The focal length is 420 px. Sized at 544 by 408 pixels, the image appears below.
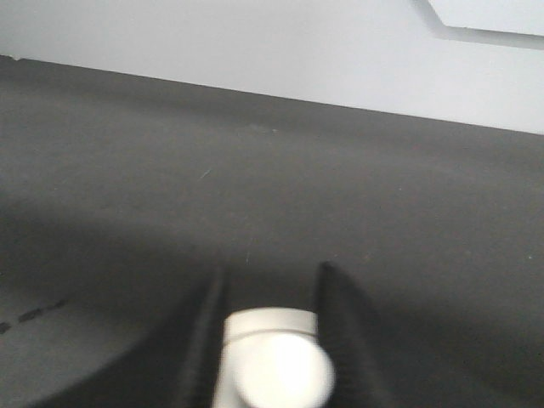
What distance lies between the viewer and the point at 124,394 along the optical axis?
6.3 centimetres

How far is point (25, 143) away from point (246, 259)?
30.8 centimetres

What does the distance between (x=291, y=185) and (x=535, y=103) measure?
15.56 inches

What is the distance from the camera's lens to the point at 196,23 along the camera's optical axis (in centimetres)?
66.4

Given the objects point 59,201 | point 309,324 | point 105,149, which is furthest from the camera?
point 105,149

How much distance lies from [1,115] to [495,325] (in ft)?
1.876

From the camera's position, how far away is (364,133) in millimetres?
549

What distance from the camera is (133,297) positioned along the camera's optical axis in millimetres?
262

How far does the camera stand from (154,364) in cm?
7.2

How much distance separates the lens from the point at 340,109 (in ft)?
2.097

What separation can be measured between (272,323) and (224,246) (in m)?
0.183

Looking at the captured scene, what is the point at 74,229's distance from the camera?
0.322 metres

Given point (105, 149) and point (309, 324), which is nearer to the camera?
point (309, 324)

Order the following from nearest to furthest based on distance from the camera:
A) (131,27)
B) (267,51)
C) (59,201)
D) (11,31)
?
1. (59,201)
2. (267,51)
3. (131,27)
4. (11,31)

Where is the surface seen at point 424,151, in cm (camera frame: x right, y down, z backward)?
(18.4, -4.7, -51.0)

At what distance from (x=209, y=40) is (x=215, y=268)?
484 mm

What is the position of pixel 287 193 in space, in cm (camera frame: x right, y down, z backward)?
(1.5, 0.3, -39.5)

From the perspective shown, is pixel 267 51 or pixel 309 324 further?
pixel 267 51

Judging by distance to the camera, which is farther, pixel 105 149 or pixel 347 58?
pixel 347 58

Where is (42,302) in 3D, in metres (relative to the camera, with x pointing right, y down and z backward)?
(-0.138, 0.067, -0.254)

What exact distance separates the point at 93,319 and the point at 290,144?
12.48 inches

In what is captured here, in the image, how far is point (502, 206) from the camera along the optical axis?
0.402 m

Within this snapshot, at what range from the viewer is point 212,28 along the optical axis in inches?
26.04
